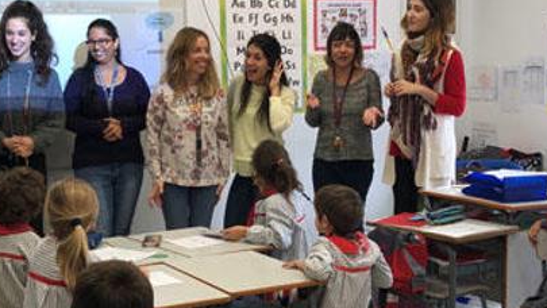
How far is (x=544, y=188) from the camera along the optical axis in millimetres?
4931

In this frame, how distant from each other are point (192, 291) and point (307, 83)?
3376mm

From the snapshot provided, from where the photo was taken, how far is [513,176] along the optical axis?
4.90 m

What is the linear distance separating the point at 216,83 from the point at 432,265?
1539 millimetres

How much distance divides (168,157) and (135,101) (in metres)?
0.57

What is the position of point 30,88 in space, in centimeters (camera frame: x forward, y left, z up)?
(564, 136, 36)

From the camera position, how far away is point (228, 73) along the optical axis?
21.2ft

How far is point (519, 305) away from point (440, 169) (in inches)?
35.1

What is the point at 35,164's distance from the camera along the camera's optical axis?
5681 millimetres

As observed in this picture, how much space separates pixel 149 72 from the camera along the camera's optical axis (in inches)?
242

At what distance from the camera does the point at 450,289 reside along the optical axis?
4.58 meters

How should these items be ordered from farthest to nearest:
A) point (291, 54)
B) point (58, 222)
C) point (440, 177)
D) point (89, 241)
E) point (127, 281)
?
point (291, 54) → point (440, 177) → point (89, 241) → point (58, 222) → point (127, 281)

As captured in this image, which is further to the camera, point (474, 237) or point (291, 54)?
point (291, 54)

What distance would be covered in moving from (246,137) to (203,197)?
41 cm

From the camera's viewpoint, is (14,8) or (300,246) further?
(14,8)

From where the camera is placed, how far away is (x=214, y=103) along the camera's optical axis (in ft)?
17.7

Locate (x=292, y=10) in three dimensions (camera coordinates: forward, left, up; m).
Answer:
(6.62, -0.13, 0.94)

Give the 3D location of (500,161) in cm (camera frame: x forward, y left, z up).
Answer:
(590, -135, -4)

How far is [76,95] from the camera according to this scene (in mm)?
5716

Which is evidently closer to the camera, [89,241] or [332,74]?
[89,241]

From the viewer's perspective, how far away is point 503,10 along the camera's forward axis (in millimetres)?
7043

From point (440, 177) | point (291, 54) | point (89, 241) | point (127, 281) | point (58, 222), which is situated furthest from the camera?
point (291, 54)

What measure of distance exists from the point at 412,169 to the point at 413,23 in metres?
0.78
